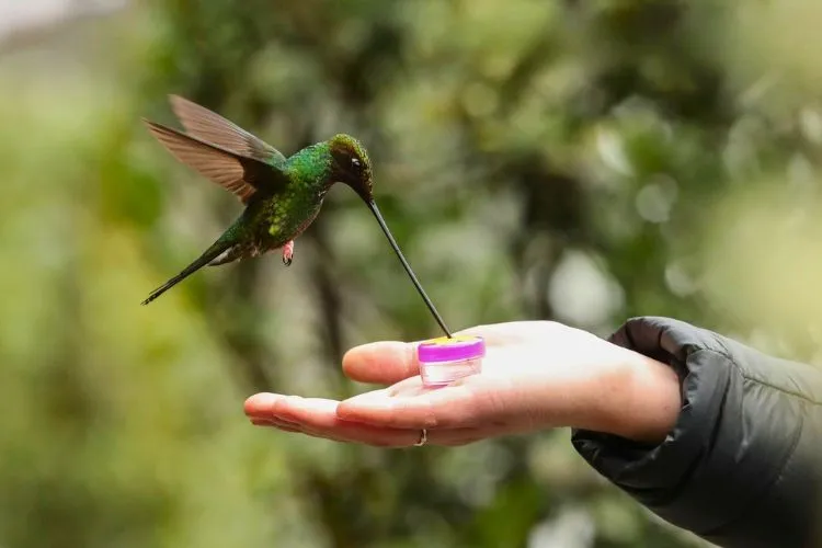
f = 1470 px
viewer distance to the purple feeder lid (m):
0.691
depth reading for the hummingbird (m):
0.664
straight-line distance the purple feeder lid near (451, 349) to the hummingbird near (267, 187) (m):
0.115
distance between point (329, 423) and the clear plastic cup near (449, 360) (m):
0.066
point (259, 201) depth (from camera) (m):
0.669
measured depth of the clear plastic cup (m):
0.695
distance from camera to point (554, 361) (m):
0.743
point (554, 361) → point (780, 426) length (m):
0.126
